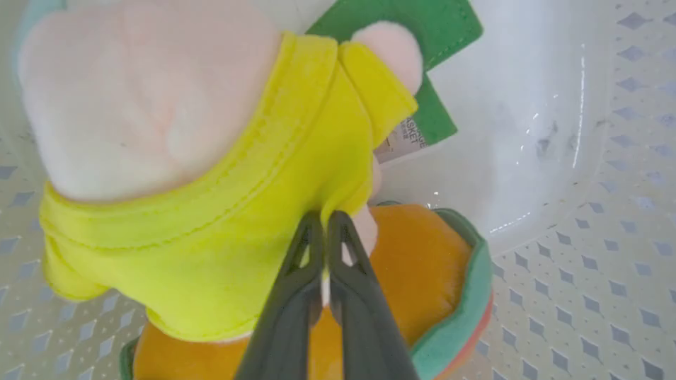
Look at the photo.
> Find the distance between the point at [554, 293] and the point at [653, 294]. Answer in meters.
Estimated: 0.037 m.
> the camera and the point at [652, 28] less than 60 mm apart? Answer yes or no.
No
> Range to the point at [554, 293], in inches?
The depth is 6.3 in.
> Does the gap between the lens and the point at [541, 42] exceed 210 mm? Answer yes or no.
No
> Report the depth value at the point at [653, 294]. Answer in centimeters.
I'd say 13.3 cm.
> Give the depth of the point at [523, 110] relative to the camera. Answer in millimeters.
Looks like 170 mm.
